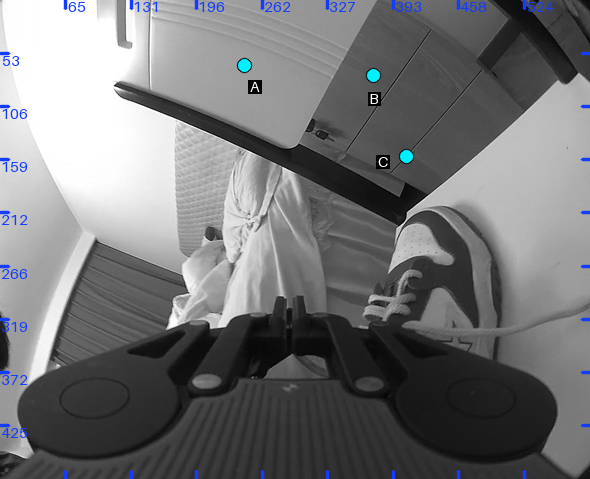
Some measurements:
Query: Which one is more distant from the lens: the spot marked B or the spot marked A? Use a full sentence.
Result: From the camera's viewpoint, the farther of the spot marked B and the spot marked A is the spot marked B.
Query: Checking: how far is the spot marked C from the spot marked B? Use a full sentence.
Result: The Euclidean distance from the spot marked C to the spot marked B measures 24 centimetres.
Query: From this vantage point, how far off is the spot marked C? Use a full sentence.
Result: From the viewpoint of this photo, the spot marked C is 65 centimetres away.
